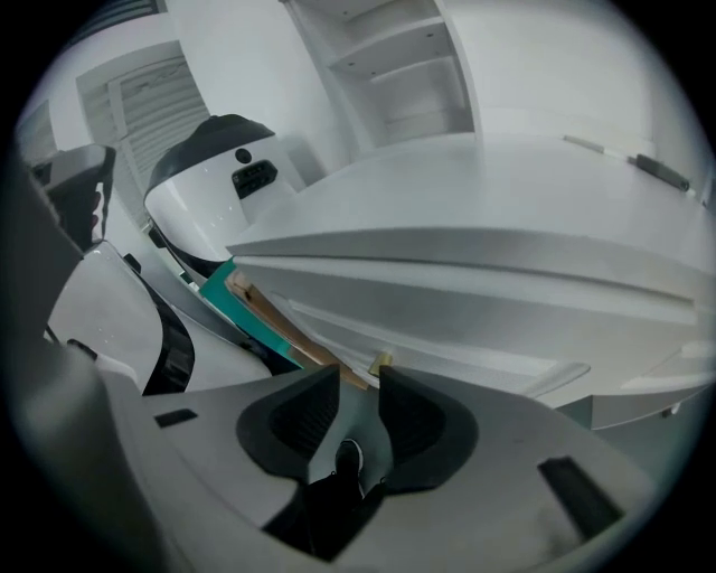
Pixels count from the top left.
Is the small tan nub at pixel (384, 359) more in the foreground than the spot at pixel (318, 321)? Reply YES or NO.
YES

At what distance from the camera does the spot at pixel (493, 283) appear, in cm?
5 cm

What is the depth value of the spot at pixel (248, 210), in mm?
430 mm

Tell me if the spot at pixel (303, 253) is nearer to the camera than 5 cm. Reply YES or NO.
NO

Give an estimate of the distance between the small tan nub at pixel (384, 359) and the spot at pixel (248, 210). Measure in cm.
53 cm

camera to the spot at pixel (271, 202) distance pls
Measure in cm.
49 cm

